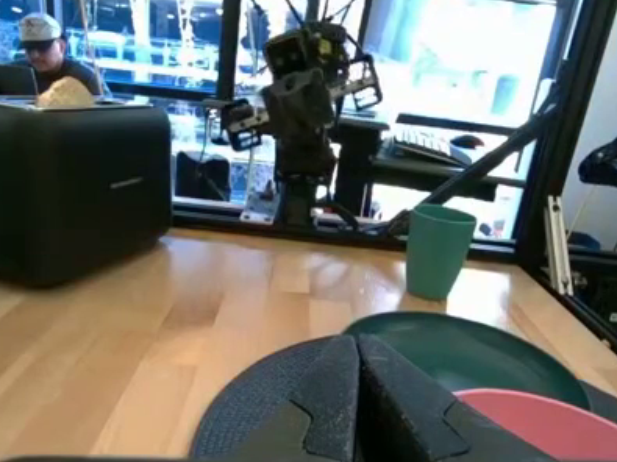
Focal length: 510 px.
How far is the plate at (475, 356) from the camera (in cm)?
41.9
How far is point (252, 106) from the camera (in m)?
0.59
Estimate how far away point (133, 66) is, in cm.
336.3
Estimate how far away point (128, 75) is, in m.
3.38
